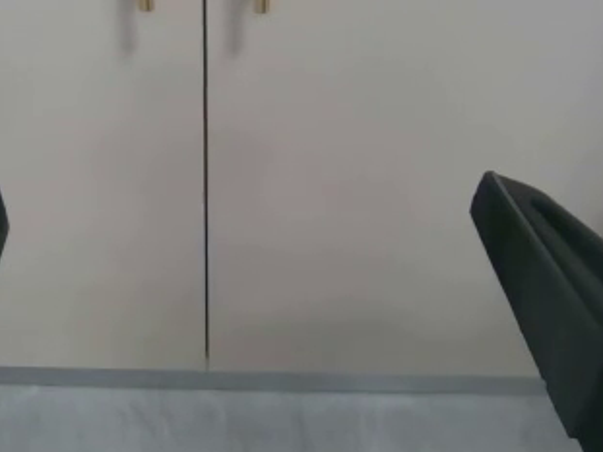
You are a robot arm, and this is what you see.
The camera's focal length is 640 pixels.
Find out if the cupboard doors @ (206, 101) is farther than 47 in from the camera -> No
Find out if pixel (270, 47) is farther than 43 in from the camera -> No
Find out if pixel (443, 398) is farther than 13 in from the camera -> Yes
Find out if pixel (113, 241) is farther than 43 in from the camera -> No
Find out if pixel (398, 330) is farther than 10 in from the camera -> Yes
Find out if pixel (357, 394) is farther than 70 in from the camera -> No
